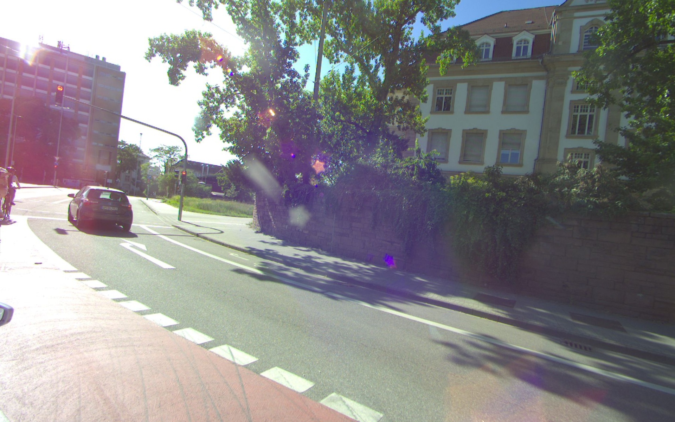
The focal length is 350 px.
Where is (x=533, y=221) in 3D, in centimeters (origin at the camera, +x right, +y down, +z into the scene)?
(506, 1, 900)

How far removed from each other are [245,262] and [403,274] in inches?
186

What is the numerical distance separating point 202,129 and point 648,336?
17.5 meters

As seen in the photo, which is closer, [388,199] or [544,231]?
[544,231]

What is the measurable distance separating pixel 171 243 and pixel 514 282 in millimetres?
10860

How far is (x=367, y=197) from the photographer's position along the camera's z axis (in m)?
12.5

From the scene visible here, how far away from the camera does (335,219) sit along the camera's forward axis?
13.8 metres

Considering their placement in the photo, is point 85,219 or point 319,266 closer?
point 319,266

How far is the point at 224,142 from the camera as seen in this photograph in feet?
68.5

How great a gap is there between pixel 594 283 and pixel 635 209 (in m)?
1.89

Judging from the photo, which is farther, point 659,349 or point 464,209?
point 464,209

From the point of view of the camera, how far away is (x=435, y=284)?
31.3 feet

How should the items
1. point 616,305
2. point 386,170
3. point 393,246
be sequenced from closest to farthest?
point 616,305, point 393,246, point 386,170

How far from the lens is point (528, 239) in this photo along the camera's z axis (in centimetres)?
898

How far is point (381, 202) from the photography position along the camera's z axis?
39.4 feet

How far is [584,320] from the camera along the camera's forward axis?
7407 millimetres

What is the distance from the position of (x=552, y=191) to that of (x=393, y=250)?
486 cm

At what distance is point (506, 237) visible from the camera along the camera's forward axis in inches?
363

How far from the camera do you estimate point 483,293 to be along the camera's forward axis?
9012 mm

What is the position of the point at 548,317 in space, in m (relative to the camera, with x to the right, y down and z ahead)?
(4.41, 1.96, 7.29)

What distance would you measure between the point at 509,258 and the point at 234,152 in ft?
53.1

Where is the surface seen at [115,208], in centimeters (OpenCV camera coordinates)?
(-819, -41, 1270)

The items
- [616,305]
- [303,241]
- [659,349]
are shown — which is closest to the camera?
[659,349]
